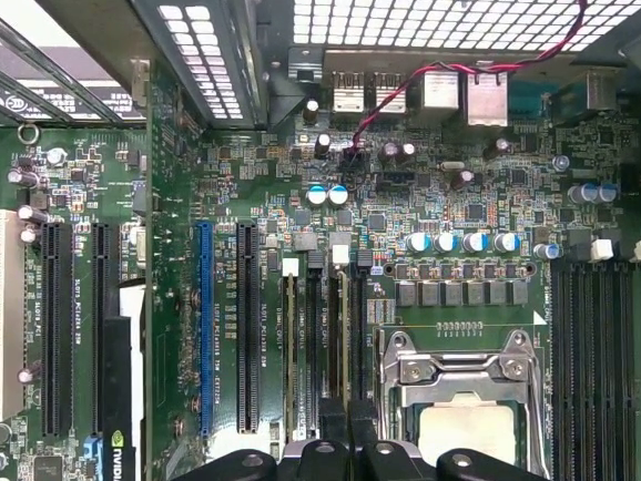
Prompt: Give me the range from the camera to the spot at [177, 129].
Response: The camera is 14.9 cm from the spot at [177, 129].

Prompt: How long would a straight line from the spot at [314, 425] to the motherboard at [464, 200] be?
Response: Straight line: 12.1 cm.

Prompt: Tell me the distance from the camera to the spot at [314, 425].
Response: Close to 18.8 cm.

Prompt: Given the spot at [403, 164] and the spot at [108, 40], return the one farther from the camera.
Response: It would be the spot at [403, 164].

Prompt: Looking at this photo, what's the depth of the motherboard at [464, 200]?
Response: The depth is 20.3 cm.

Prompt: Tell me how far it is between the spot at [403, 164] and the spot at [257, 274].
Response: roughly 8.2 cm

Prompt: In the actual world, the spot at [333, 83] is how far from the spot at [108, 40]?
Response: Just about 9.4 cm.

